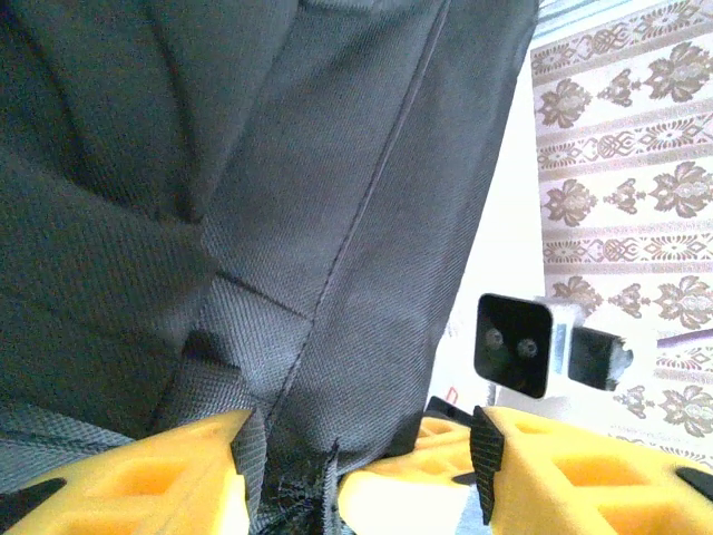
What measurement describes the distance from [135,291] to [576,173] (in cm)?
65.4

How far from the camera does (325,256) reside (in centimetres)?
13.0

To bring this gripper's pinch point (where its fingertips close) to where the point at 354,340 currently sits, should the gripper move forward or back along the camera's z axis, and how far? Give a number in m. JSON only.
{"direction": "forward", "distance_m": 0.041}

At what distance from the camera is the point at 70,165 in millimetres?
93

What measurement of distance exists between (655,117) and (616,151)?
56 mm

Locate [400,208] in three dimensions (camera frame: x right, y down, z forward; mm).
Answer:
(13, -20, 145)

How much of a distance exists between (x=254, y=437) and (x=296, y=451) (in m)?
0.044

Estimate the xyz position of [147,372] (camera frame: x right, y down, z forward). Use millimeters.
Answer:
(-45, 22, 91)

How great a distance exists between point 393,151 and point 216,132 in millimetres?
61

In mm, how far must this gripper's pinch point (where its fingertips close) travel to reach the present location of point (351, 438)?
43

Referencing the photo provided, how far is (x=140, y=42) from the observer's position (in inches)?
4.09

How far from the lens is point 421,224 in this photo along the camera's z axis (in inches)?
5.87

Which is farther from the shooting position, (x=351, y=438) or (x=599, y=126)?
(x=599, y=126)

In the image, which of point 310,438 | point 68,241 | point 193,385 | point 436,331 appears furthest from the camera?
point 436,331

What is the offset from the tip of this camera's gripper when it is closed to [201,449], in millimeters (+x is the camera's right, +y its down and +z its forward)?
(-29, -4, -21)

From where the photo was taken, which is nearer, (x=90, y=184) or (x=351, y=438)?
(x=90, y=184)

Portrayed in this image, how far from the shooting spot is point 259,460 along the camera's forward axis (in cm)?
9.0

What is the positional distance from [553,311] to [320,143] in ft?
0.381

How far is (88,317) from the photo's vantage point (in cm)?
8.3

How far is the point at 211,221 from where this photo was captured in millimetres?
113

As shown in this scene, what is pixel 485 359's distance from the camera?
0.205 metres

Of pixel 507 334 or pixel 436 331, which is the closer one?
pixel 436 331

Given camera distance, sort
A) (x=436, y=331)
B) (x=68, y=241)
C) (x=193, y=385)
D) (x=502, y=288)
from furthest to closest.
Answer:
(x=502, y=288), (x=436, y=331), (x=193, y=385), (x=68, y=241)

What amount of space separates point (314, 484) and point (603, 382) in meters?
0.120

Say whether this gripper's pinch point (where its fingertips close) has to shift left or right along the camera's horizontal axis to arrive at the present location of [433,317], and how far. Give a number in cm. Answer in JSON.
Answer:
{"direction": "right", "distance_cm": 2.4}

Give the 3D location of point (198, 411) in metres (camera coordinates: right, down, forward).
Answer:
(-0.039, 0.035, 0.104)

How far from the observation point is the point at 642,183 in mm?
562
